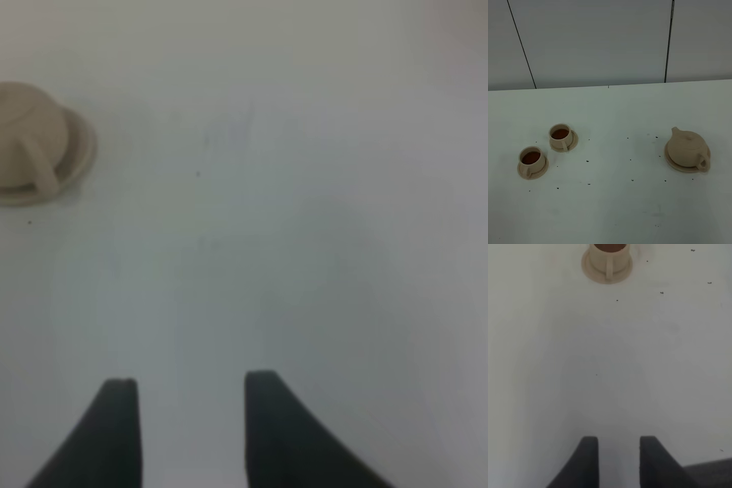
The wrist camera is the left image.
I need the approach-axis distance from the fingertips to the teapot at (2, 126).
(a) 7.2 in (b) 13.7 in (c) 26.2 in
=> b
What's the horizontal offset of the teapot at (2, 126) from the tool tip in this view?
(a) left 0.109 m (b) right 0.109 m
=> a
